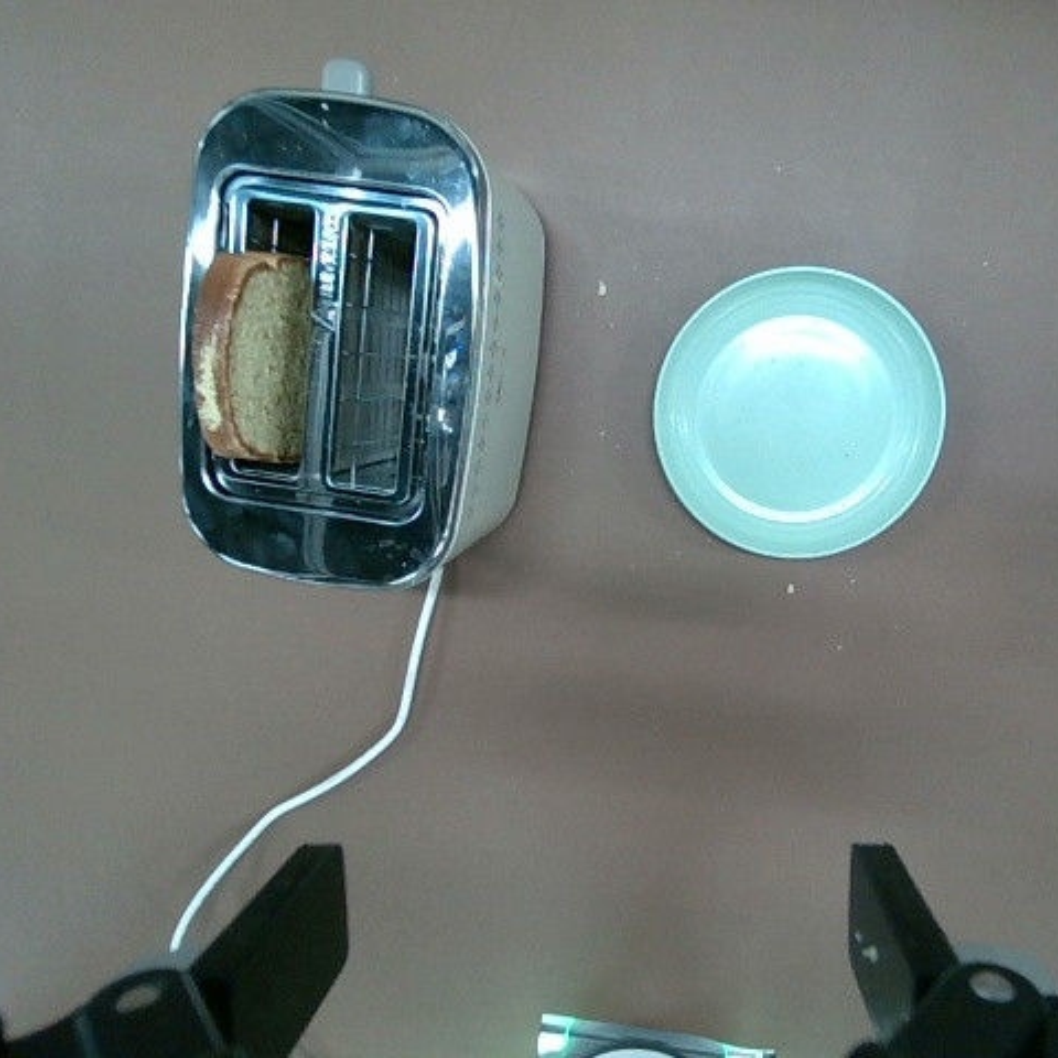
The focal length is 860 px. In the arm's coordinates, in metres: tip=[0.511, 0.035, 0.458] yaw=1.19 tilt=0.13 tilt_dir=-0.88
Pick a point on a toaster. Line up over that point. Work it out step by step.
Toaster: at (419, 243)
Where the gripper would land: (681, 496)
Error right in the picture ≈ -0.121 m
Error up in the picture ≈ 0.153 m
Picture right, in the arm's axes = (cos(yaw), sin(yaw)) = (cos(1.19), sin(1.19)) = (0.372, 0.928)
Picture up, in the arm's axes = (-sin(yaw), cos(yaw)) = (-0.928, 0.372)
Move = error right · picture right + error up · picture up = -0.121 · (0.372, 0.928) + 0.153 · (-0.928, 0.372) = (-0.187, -0.055) m
Target = tip + move = (0.511, 0.035) + (-0.187, -0.055) = (0.324, -0.020) m
Length of the move = √((-0.187)² + (-0.055)²) = 0.195 m
Already lined up (within 0.02 m)? 0.195 ≥ 0.02, so no
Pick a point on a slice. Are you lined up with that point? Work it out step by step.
Slice: at (254, 303)
Where the gripper would land: (681, 496)
Error right in the picture ≈ -0.198 m
Error up in the picture ≈ 0.125 m
Picture right, in the arm's axes = (cos(yaw), sin(yaw)) = (cos(1.19), sin(1.19)) = (0.372, 0.928)
Picture up, in the arm's axes = (-sin(yaw), cos(yaw)) = (-0.928, 0.372)
Move = error right · picture right + error up · picture up = -0.198 · (0.372, 0.928) + 0.125 · (-0.928, 0.372) = (-0.190, -0.137) m
Target = tip + move = (0.511, 0.035) + (-0.190, -0.137) = (0.321, -0.102) m
Length of the move = √((-0.190)² + (-0.137)²) = 0.234 m
Lined up (within 0.02 m)? 0.234 ≥ 0.02, so no
